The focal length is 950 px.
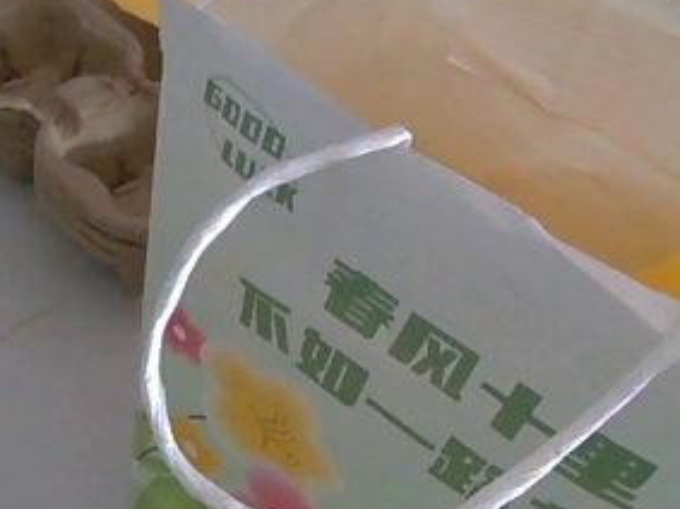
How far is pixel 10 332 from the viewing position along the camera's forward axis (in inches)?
18.23

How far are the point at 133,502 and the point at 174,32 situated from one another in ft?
0.727

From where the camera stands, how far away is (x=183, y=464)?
16.9 centimetres

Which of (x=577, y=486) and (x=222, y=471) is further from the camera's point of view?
(x=222, y=471)

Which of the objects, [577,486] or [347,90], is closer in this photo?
[577,486]

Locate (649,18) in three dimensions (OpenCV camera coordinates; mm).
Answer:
(93, -71, 275)

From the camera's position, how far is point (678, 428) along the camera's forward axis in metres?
0.188

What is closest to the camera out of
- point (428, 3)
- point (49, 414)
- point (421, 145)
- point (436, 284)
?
point (436, 284)

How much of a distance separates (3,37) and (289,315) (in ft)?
1.218

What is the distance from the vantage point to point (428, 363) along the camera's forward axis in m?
0.223

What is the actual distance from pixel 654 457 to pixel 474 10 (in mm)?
161

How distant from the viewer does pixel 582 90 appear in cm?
29.5

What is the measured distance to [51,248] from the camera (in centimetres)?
50.7

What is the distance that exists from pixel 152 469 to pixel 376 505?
0.120 meters

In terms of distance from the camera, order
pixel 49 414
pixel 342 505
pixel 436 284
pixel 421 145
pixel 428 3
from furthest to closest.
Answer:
pixel 49 414, pixel 421 145, pixel 428 3, pixel 342 505, pixel 436 284

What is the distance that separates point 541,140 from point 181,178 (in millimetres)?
126

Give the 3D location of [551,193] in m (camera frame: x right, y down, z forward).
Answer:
(0.072, -0.021, 0.319)

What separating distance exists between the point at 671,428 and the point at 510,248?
4.8 cm

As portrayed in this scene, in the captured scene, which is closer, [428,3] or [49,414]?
[428,3]

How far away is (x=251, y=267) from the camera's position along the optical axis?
0.250 m

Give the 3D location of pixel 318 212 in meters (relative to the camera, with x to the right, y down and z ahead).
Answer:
(-0.005, -0.010, 0.221)

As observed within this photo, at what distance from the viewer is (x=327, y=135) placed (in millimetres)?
205

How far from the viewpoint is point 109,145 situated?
0.495 metres
